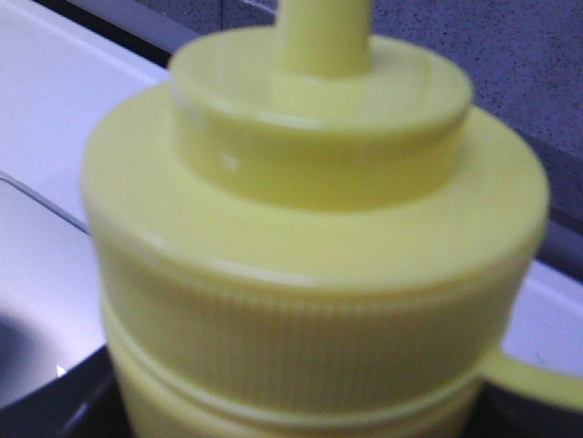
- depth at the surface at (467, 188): 9.4 centimeters
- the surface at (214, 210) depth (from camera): 6.3 centimeters
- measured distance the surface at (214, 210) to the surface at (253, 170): 0.8 centimeters
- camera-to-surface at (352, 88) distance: 6.9 centimeters
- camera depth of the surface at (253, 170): 6.3 centimeters
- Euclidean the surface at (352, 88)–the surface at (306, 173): 1.7 centimeters
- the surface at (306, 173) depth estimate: 6.2 centimeters
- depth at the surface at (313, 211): 6.4 centimeters
